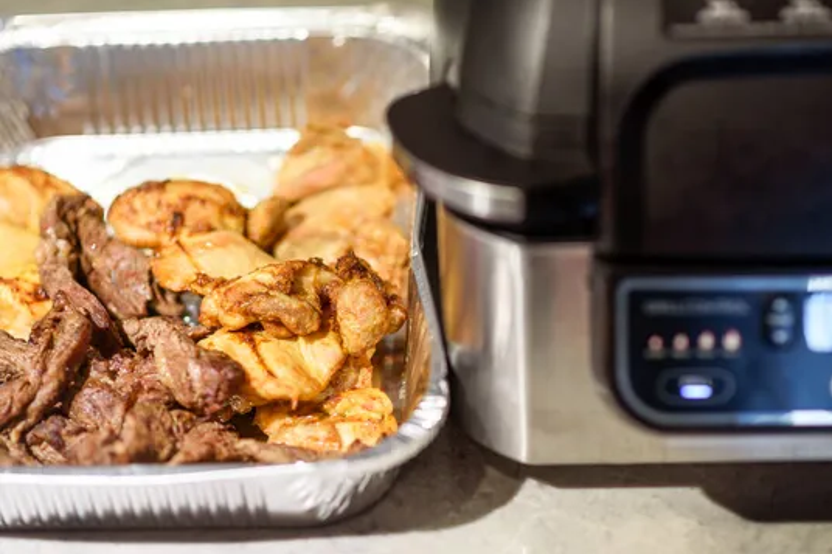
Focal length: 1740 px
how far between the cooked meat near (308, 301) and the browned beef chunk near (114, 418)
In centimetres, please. ~11.3 cm
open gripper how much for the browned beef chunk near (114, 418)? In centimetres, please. ~7.3 cm
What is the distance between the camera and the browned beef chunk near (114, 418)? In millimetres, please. ~839 mm
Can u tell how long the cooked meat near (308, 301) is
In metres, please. ~0.100 m
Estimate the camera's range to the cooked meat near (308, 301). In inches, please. ~34.7 in
